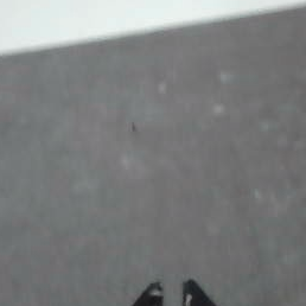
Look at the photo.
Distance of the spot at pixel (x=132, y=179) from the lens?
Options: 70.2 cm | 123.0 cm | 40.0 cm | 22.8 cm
40.0 cm
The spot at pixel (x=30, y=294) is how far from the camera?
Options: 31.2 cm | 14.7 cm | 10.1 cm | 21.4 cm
31.2 cm
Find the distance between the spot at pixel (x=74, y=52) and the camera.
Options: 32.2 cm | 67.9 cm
67.9 cm
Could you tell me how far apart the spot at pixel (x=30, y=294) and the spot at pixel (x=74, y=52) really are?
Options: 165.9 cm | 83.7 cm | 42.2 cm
42.2 cm
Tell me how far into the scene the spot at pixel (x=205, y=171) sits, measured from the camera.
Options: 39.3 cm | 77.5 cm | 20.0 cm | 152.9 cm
39.3 cm
